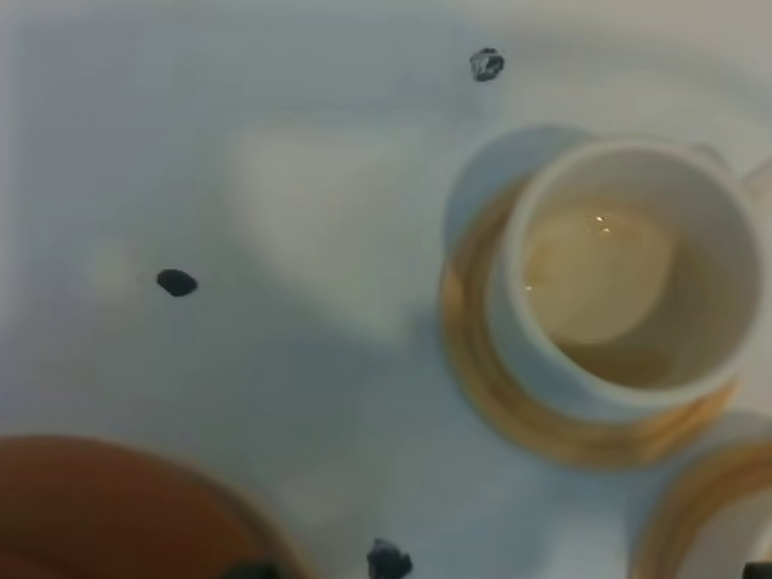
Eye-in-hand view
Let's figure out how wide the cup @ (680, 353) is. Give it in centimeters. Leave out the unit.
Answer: 5.4
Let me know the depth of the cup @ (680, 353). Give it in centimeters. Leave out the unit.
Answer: 20.8
